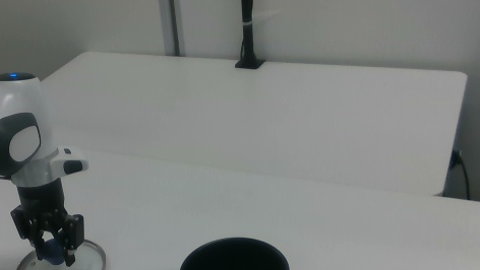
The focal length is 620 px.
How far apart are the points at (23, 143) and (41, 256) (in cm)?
29.1
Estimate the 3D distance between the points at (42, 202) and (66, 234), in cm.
9.4
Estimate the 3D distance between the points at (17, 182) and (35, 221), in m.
0.096
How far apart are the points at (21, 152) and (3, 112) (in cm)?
6.5
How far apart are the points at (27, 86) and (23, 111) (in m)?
0.039
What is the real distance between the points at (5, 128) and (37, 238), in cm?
28.5
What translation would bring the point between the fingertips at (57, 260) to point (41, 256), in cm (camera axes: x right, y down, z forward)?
-3.1, -0.7, 0.4
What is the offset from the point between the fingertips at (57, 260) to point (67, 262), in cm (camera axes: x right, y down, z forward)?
2.3, 0.1, -2.8
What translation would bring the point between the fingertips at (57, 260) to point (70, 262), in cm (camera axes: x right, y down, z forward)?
2.8, 0.1, -2.6
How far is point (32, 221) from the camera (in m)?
1.082
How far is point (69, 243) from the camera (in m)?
1.084
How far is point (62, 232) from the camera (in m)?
1.085
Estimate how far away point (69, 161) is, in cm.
102.1
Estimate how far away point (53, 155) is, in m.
1.011
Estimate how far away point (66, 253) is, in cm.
109.5
